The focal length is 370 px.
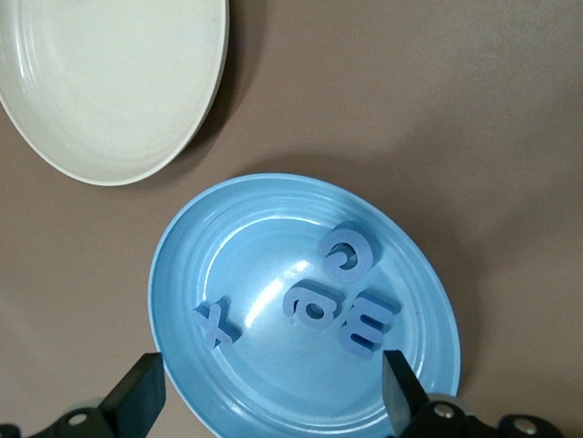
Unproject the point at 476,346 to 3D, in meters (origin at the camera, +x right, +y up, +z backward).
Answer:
(0.104, -0.072, -0.205)

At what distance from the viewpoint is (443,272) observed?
0.669ft

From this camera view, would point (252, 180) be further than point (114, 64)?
No

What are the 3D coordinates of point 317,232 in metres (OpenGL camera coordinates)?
(0.016, -0.008, -0.220)

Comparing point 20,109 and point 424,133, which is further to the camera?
point 20,109

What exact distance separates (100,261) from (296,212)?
0.185 m

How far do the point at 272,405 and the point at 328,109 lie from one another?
0.202 metres

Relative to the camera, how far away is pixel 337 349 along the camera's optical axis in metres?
0.232

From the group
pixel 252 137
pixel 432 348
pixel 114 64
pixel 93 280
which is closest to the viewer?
pixel 432 348

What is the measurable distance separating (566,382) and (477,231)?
0.093 metres

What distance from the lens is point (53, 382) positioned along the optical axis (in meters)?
0.367

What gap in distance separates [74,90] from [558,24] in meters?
0.294

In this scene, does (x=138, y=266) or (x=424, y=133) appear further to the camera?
(x=138, y=266)

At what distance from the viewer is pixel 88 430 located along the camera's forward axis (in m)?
0.098

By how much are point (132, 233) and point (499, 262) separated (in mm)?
249

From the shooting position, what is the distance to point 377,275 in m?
0.211

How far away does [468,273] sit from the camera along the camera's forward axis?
0.199 m

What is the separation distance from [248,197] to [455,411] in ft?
0.502

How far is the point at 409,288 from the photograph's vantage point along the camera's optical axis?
0.200m

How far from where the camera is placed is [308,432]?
0.247m

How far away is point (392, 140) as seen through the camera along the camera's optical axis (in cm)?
19.9

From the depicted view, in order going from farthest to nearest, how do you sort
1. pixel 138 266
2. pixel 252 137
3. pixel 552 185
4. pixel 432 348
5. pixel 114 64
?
pixel 138 266
pixel 114 64
pixel 252 137
pixel 432 348
pixel 552 185

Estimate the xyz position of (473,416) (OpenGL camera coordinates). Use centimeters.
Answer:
(5.2, -5.6, -10.3)
